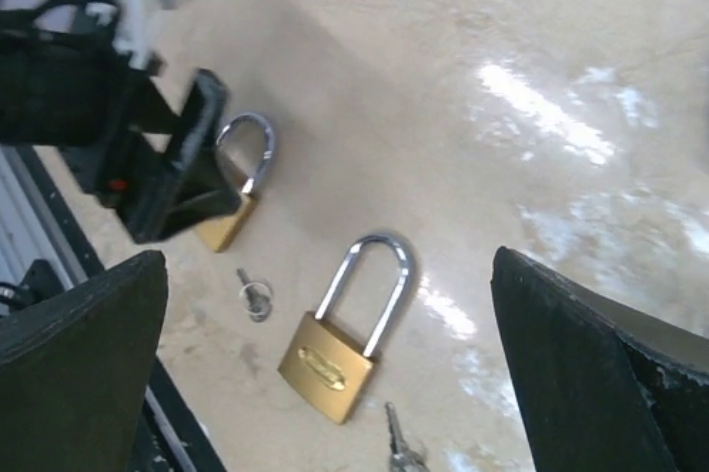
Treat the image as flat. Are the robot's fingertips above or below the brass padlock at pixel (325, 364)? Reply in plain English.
In the image, the robot's fingertips are above the brass padlock at pixel (325, 364).
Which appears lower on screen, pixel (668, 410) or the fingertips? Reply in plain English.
Pixel (668, 410) is lower in the photo.
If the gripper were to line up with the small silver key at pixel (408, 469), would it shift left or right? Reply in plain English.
It's right for the small silver key at pixel (408, 469).
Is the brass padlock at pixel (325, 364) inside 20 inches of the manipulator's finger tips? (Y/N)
Y.
